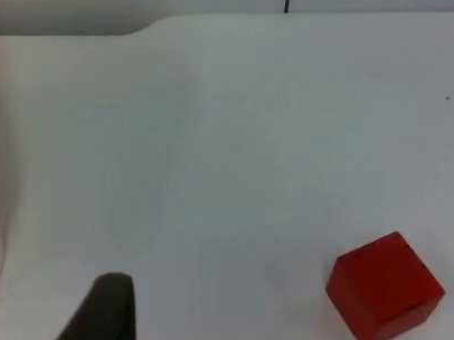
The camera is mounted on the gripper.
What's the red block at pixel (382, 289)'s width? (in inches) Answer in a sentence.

I'd say 2.6 inches.

